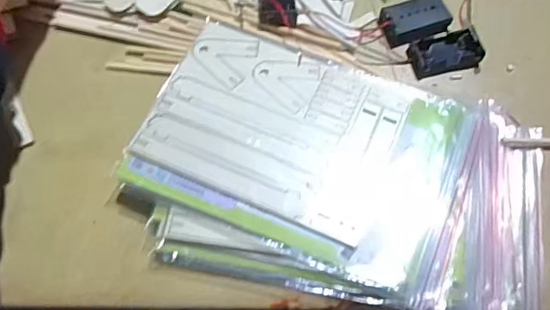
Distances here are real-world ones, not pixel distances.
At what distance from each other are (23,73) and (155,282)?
214mm

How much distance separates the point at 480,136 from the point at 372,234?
12.5 centimetres

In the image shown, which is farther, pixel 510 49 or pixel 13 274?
pixel 510 49

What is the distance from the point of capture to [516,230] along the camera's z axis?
0.360m

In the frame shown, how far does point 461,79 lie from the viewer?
16.19 inches

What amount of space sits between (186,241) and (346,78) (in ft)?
0.571

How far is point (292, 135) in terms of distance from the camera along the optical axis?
1.186ft

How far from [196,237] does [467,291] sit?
0.639 ft

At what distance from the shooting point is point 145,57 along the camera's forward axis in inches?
16.68

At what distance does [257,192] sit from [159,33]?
7.13 inches

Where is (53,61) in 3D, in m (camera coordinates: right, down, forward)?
(-0.189, -0.080, 0.422)

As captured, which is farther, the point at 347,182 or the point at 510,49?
the point at 510,49

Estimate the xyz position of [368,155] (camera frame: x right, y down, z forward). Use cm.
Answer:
(6.9, 0.1, 35.3)

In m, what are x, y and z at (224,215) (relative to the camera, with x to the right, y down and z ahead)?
(-0.035, 0.043, 0.343)

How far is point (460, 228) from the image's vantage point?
341 millimetres

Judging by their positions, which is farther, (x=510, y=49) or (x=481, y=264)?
(x=510, y=49)

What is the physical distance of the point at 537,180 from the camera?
0.375m

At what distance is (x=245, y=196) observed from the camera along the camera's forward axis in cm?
34.5

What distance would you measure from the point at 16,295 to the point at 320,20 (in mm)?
322

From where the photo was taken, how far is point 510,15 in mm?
434

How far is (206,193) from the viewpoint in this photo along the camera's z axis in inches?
13.72
